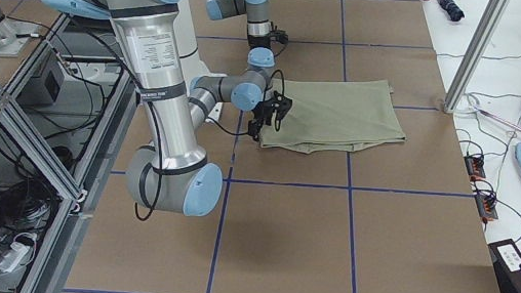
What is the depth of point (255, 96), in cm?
104.8
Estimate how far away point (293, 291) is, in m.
1.034
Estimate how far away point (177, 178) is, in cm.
76.6
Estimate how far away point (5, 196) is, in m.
2.052
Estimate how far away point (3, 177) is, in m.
2.164
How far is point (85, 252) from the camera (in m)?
1.102
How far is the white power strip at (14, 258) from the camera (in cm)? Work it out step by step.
Opposite edges: (4, 271), (23, 244)
Real size ≈ 16.1 cm
Apparent size = √((23 − 4)² + (271 − 244)²) = 33 px
Focal length ≈ 380 px
Distance = focal length × real size / apparent size = 380 × 16.1 / 33 = 185.4 cm
